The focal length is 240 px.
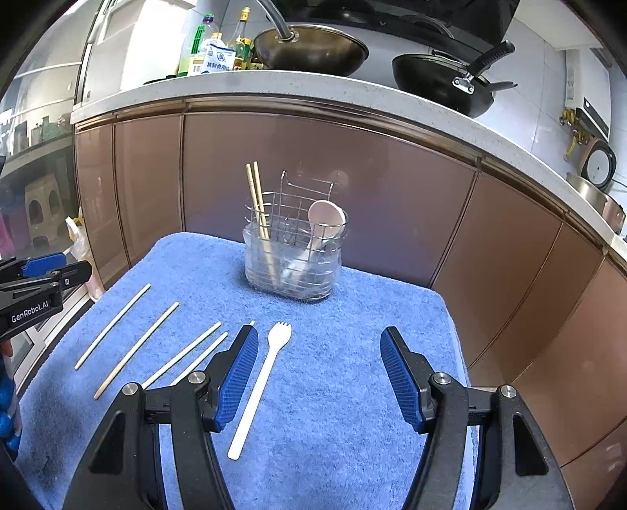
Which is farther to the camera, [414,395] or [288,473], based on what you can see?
[288,473]

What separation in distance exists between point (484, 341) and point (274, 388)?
0.61 m

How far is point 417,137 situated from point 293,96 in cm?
21.3

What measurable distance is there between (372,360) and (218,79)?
1.704 feet

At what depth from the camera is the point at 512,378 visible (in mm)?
632

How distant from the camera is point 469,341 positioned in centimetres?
55.1

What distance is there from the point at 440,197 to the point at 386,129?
0.15 meters

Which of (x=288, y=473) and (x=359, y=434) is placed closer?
(x=288, y=473)

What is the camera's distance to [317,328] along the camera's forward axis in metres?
0.33

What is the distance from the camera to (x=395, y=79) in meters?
0.52

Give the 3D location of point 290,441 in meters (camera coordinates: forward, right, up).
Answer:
(0.193, -0.029, -0.172)

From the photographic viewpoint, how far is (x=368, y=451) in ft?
0.63

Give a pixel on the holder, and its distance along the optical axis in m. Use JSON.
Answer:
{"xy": [294, 258], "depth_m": 0.334}

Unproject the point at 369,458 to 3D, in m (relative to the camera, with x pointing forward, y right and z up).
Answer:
(0.186, 0.051, -0.194)

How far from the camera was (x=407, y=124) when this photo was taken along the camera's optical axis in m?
0.32

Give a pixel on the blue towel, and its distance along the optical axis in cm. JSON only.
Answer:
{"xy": [352, 314], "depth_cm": 36.6}

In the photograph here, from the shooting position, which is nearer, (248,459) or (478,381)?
(248,459)

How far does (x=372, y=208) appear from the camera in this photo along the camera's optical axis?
0.41 metres

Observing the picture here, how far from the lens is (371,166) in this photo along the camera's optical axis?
0.37 meters

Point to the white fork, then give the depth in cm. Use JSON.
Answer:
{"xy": [260, 386], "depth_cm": 23.9}
